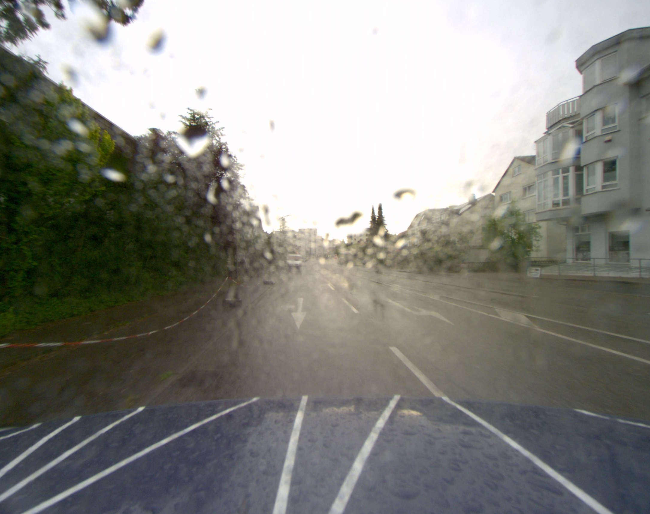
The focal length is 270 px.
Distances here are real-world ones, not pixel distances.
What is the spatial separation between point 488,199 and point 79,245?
48494mm

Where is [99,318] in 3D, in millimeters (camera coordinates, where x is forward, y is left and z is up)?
(7070, 6243, -1683)

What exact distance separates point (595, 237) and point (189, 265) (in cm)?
2383

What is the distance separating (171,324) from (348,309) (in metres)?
5.22

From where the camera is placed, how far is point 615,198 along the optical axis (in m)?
15.5

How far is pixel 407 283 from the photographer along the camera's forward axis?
1735 cm

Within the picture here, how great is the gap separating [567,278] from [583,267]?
4.14 feet

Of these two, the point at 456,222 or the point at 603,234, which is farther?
the point at 456,222

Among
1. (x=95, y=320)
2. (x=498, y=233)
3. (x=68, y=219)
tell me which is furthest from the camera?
(x=498, y=233)

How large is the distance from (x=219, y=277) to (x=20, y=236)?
13.2 metres

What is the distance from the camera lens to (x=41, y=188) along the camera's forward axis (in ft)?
19.4

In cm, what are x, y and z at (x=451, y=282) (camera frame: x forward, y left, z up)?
(1774, -782, -162)

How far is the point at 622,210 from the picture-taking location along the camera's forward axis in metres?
15.3

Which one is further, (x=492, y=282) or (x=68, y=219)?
(x=492, y=282)

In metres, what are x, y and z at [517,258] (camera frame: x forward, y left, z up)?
(25.28, -16.70, -0.13)

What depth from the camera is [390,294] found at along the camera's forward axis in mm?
12324

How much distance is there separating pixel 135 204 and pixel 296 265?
25.8 m

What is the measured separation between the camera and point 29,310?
20.2 feet

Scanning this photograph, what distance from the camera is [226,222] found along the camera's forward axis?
51.6 ft

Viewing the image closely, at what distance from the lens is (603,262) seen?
1732cm

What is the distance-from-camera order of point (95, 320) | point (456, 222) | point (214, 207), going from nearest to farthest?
point (95, 320) < point (214, 207) < point (456, 222)

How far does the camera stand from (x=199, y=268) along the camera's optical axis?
1478cm

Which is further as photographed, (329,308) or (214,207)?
(214,207)
